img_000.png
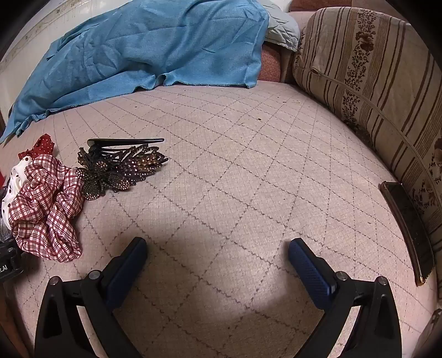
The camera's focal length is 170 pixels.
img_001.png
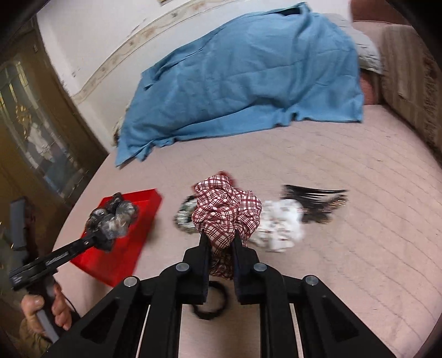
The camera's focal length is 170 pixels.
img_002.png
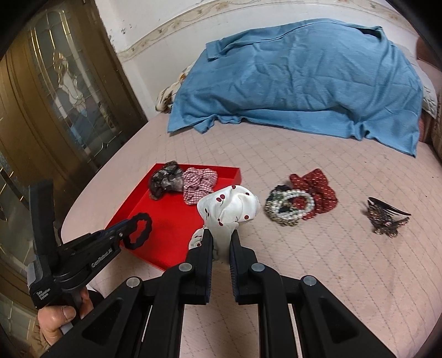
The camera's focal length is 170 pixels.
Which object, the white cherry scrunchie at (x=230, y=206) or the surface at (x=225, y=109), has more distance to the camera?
surface at (x=225, y=109)
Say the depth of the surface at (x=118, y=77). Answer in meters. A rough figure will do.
0.85
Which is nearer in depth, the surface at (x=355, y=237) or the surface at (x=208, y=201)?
surface at (x=208, y=201)
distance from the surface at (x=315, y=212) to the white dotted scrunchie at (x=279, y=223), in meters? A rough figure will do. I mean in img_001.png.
0.06
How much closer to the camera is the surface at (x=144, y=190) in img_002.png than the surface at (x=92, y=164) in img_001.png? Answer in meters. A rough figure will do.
0.65
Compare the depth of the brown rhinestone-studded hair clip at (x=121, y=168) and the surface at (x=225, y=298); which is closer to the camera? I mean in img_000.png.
surface at (x=225, y=298)
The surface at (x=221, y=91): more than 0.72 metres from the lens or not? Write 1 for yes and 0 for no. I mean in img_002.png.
0
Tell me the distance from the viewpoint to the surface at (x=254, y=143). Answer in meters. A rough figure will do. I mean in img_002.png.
0.45
